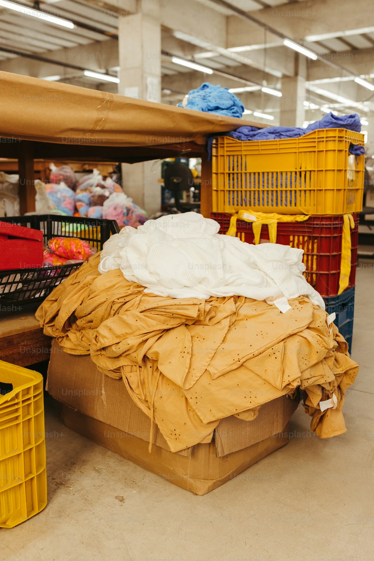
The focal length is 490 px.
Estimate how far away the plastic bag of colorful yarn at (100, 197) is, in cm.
646.5
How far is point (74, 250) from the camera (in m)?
2.54
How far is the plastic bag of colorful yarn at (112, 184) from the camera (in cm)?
693.8
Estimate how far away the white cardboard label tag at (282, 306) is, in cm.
184.1
